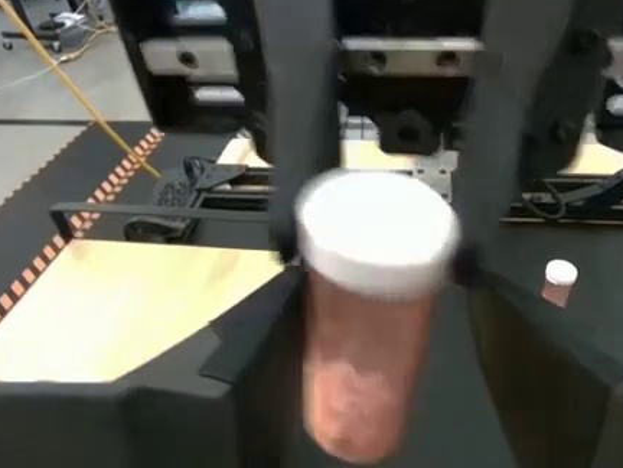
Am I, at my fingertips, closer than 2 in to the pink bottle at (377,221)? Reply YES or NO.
YES
